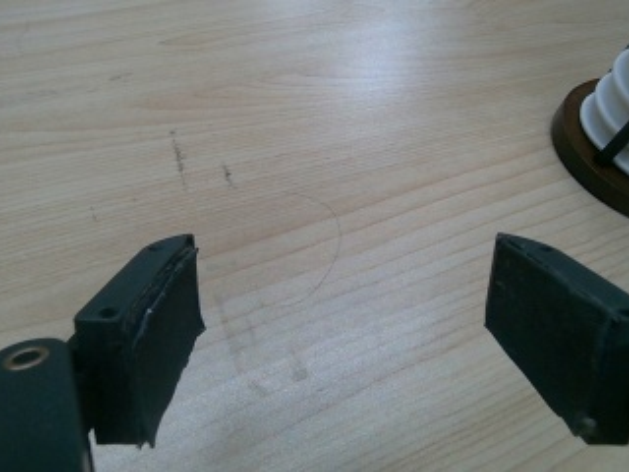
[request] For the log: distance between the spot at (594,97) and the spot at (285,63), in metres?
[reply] 0.170m
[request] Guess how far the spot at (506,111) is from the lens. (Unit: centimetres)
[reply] 25.2cm
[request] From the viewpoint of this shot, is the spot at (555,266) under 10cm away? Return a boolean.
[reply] true
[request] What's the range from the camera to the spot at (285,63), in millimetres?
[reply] 261mm
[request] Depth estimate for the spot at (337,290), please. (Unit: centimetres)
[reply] 17.8cm
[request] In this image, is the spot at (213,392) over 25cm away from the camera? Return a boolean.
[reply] false
